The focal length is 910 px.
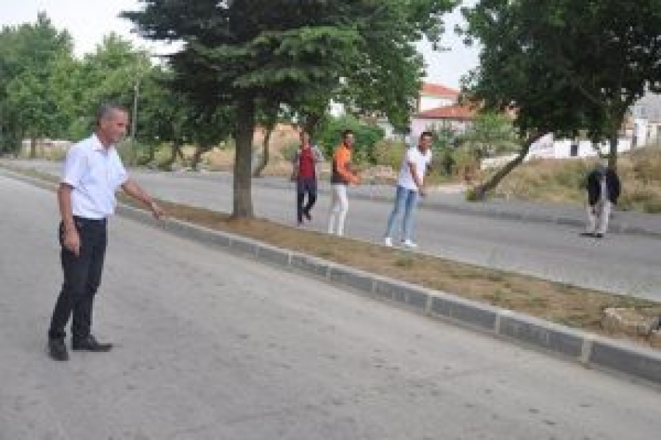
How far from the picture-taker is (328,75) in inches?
557

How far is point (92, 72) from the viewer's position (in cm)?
7019

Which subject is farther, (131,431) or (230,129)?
(230,129)

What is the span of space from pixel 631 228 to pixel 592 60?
5.70 m

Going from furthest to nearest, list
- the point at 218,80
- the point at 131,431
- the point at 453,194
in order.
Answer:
the point at 453,194 > the point at 218,80 > the point at 131,431

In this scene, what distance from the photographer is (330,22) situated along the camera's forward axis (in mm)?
14234

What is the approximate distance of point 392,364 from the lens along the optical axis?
21.6 feet

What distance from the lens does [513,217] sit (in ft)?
82.2

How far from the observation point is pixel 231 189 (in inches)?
1314

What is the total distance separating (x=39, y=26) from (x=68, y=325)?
76507 mm

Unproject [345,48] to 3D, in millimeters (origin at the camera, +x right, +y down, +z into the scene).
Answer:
(228, -2577, 13742)

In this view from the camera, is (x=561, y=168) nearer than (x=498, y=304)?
No

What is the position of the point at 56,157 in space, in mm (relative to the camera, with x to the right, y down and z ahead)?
(-23011, -5255, 76750)

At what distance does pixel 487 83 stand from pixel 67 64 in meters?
50.7

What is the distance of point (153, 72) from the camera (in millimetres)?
16938

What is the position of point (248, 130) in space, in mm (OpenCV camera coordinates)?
(-1435, -1571, 15992)

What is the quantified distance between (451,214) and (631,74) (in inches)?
242

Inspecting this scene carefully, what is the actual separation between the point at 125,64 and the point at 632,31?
52388 mm

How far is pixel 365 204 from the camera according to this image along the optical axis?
28094 millimetres

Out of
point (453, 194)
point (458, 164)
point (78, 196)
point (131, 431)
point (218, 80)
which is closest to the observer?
point (131, 431)

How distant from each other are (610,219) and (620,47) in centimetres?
481

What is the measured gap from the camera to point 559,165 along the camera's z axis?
130ft

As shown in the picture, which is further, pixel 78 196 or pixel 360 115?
pixel 360 115
